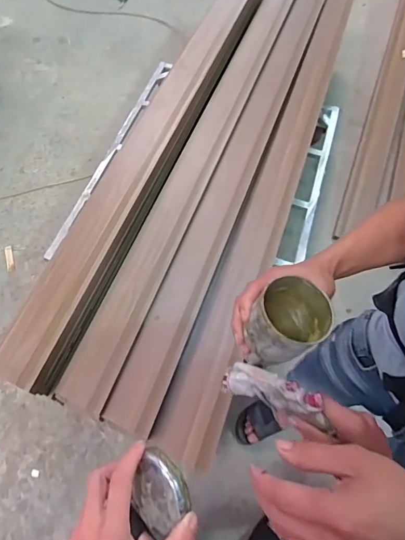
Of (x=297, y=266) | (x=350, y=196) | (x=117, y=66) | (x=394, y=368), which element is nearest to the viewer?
(x=297, y=266)

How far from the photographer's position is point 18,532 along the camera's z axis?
125.3cm

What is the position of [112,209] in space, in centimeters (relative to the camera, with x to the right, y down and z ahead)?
(-25.4, -17.3, 108.9)

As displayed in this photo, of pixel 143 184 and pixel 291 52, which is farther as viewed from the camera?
pixel 291 52

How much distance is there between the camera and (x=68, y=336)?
101.2cm

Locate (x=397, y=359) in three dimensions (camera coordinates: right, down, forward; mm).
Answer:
(291, 128, 686)

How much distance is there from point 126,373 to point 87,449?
0.452 metres

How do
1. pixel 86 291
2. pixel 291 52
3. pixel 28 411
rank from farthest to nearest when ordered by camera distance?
pixel 291 52
pixel 28 411
pixel 86 291

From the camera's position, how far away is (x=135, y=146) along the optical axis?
1.185m

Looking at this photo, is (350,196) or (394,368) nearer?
(394,368)

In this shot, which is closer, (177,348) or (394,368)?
(394,368)

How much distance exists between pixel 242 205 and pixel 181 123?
13.44 inches

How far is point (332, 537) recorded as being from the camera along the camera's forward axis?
1.137ft

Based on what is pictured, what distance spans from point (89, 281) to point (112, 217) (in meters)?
0.191

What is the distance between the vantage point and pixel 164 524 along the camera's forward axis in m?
0.420

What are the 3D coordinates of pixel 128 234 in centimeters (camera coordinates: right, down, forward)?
(-22.4, -10.9, 116.8)

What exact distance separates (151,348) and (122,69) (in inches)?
73.77

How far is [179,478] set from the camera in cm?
41.5

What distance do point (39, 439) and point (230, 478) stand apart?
0.629 meters

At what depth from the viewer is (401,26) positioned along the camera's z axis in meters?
2.130

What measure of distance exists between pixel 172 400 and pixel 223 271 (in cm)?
39.6

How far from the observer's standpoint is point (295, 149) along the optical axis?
1.491 meters

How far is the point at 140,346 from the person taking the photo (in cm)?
112.8
